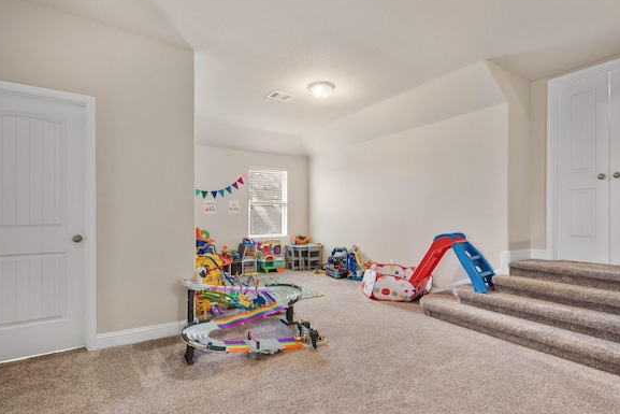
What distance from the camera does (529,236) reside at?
3842mm

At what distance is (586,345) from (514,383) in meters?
0.75

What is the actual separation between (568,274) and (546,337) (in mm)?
1002

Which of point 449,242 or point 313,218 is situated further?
point 313,218

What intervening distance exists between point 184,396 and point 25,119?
7.88 feet

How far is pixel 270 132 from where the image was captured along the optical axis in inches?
242

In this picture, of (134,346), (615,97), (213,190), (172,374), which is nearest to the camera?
(172,374)

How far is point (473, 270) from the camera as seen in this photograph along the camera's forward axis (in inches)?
135

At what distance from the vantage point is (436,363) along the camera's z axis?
2341mm

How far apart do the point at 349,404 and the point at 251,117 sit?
14.7ft

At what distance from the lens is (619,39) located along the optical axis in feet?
9.77

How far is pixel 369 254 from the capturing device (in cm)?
551

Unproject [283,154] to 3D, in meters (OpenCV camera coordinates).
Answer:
(-0.57, -1.12, 6.75)

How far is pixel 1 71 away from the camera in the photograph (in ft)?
7.74

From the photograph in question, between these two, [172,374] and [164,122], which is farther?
[164,122]

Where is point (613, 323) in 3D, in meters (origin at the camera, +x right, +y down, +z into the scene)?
(2.33, 0.89, 2.39)

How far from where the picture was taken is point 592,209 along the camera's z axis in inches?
135

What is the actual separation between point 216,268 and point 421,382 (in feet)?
7.90

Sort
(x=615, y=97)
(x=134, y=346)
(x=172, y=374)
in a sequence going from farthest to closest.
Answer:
(x=615, y=97), (x=134, y=346), (x=172, y=374)

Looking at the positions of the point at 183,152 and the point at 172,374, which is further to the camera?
the point at 183,152

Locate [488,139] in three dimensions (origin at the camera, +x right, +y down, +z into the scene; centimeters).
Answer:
(216, -82, 382)

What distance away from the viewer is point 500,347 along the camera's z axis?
2624 millimetres

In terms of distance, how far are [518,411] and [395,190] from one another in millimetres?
3542
